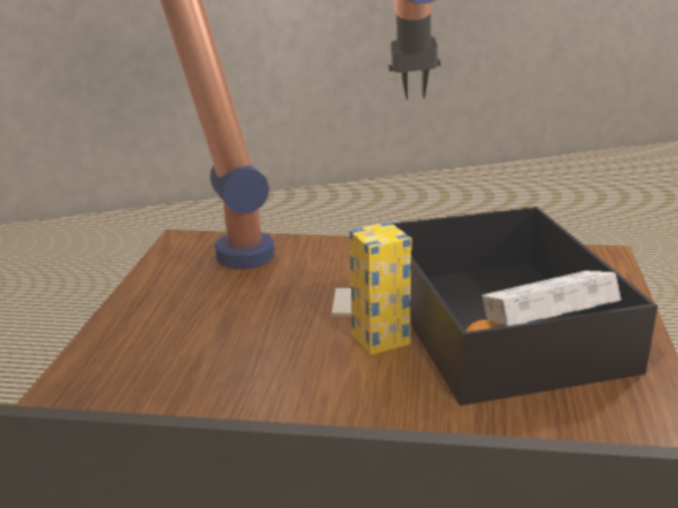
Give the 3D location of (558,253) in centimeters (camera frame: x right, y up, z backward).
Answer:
(39.5, 0.1, -139.7)

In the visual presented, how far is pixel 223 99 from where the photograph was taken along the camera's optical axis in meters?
1.411

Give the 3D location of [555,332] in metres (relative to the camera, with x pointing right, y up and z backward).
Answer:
(0.307, -0.112, -1.099)

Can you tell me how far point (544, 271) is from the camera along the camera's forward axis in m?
1.459

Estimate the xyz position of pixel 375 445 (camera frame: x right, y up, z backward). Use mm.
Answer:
(41, -215, -875)

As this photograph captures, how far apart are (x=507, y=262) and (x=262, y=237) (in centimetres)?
48.9

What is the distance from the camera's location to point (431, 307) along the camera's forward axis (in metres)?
1.198

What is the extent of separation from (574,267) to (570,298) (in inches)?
10.32

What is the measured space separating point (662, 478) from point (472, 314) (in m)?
0.541

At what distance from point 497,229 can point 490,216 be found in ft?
0.107

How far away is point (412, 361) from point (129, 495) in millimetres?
472

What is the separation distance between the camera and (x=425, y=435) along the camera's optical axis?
2.870 feet

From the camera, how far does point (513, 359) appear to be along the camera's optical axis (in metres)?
1.102

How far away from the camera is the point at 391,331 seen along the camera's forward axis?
4.077ft

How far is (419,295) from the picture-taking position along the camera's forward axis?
1.255 metres

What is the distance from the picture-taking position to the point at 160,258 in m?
1.592

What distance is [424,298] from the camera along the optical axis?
1.227 metres
